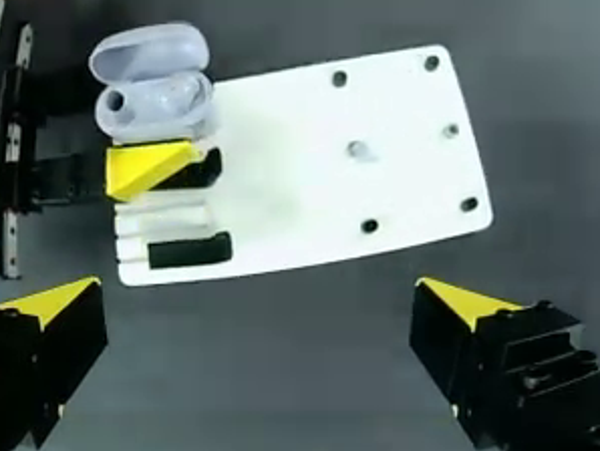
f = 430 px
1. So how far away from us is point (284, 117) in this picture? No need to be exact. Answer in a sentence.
Point (284, 117) lies at roughly 333 millimeters from the camera.
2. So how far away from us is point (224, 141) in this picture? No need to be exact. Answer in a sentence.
Point (224, 141) lies at roughly 334 millimeters from the camera.
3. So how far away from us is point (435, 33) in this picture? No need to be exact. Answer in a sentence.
Point (435, 33) lies at roughly 341 millimeters from the camera.
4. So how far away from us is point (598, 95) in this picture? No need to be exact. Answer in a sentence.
Point (598, 95) lies at roughly 324 millimeters from the camera.
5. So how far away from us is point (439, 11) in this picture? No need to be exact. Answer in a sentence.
Point (439, 11) lies at roughly 343 millimeters from the camera.
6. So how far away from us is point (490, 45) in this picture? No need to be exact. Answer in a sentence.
Point (490, 45) lies at roughly 336 millimeters from the camera.
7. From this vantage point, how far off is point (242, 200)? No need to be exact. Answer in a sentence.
The camera depth at point (242, 200) is 328 millimeters.
